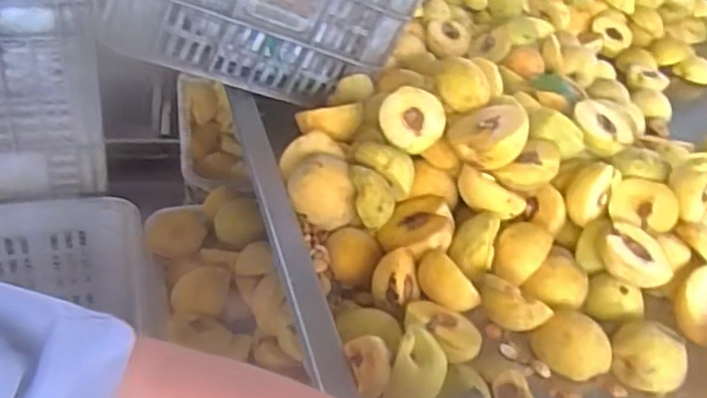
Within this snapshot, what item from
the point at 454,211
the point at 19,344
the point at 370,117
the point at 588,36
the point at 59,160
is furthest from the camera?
the point at 588,36

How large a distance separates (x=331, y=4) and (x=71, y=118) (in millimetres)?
382

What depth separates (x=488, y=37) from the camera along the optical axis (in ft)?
3.427

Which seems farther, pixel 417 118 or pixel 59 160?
pixel 59 160

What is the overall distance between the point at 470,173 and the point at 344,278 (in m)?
0.165

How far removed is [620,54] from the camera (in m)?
1.155

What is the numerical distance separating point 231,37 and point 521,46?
1.578 feet

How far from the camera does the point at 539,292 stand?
2.065ft

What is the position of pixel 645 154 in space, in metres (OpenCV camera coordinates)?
(0.308, -0.047, 0.721)

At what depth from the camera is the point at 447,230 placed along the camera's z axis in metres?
0.634

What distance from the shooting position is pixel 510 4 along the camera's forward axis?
1157mm

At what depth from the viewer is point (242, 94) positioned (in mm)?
813

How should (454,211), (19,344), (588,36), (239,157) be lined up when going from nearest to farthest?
(19,344)
(454,211)
(239,157)
(588,36)

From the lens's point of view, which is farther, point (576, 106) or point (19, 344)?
point (576, 106)

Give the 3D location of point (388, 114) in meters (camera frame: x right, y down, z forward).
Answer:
(0.036, -0.087, 0.698)

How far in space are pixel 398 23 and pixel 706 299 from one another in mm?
453

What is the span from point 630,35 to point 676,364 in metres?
0.783

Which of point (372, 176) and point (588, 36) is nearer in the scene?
point (372, 176)

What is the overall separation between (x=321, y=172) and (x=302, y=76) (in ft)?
0.757

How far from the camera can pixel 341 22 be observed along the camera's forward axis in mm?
819

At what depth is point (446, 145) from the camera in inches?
28.04

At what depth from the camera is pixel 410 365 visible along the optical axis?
1.631 feet

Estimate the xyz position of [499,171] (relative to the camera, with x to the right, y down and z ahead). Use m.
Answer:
(0.147, -0.028, 0.683)
